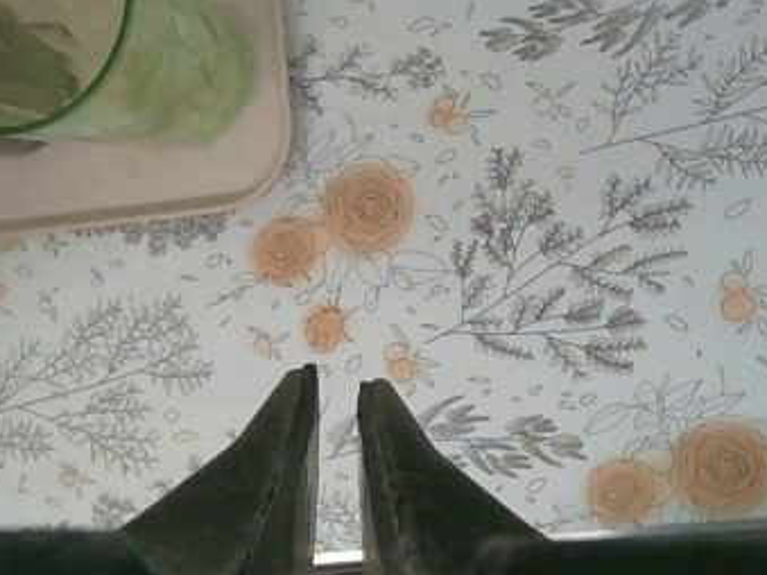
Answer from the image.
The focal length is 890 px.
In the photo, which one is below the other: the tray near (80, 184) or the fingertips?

The fingertips.

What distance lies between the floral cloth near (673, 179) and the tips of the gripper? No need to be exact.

Roughly 256 mm.

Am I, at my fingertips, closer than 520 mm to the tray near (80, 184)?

Yes.

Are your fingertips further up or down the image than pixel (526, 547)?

Up.

